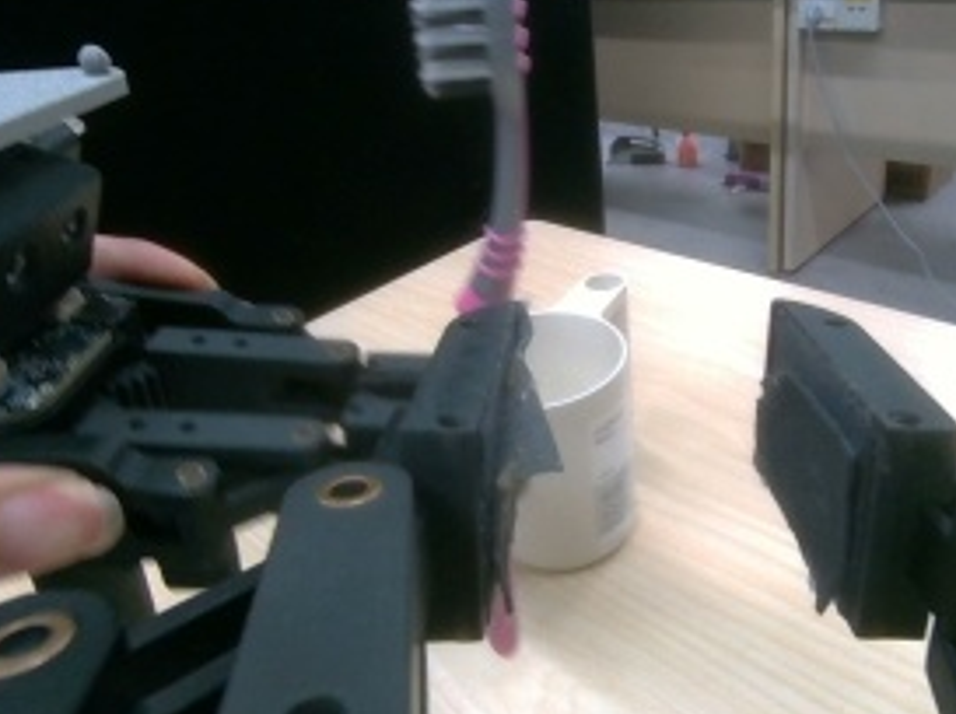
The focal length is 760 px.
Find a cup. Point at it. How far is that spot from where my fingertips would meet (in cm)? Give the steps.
Where the fingertips would meet: pixel (637, 356), depth ≈ 11.2 cm
Cup: pixel (576, 505), depth ≈ 32.1 cm
Ahead = object depth - fingertip depth = 32.1 - 11.2 = 20.9 cm
Right of the fingertips ≈ -0.9 cm
Down from the fingertips ≈ 7.5 cm
Distance = √(ahead² + right² + down²) = √(20.9² + (-0.9)² + 7.5²) = 22.2 cm
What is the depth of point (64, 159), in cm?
17.1
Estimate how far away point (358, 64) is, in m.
1.134
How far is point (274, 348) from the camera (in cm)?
18.4
